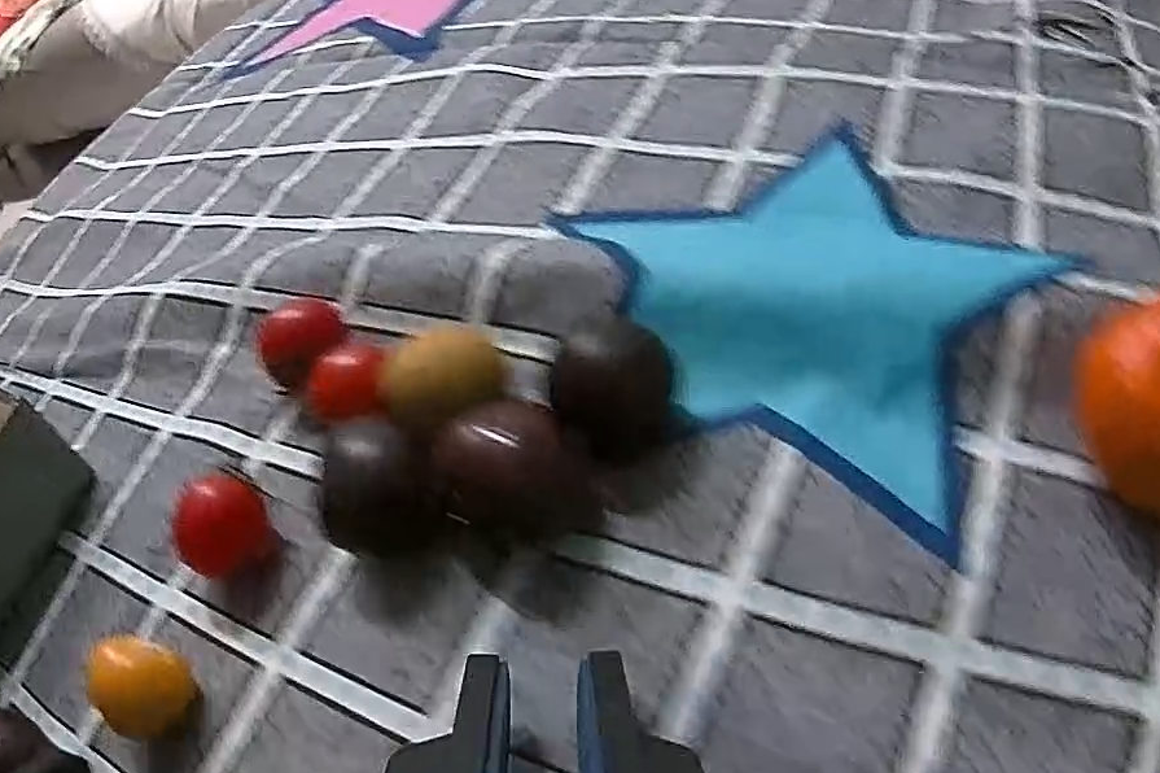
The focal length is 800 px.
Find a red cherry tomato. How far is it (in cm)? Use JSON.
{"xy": [300, 328], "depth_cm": 18.3}
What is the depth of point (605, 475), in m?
0.155
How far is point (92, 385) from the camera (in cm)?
23.2
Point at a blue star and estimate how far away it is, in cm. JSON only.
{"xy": [804, 317], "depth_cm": 15.5}
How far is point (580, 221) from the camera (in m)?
0.201
